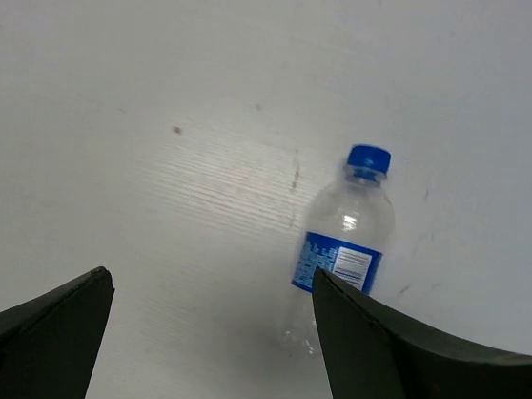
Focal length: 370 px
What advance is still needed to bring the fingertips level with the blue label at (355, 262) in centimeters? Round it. 6 cm
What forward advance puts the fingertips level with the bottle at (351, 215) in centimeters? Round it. 11 cm
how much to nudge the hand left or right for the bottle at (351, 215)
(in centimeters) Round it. right: 10 cm
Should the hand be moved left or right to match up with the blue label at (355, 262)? right
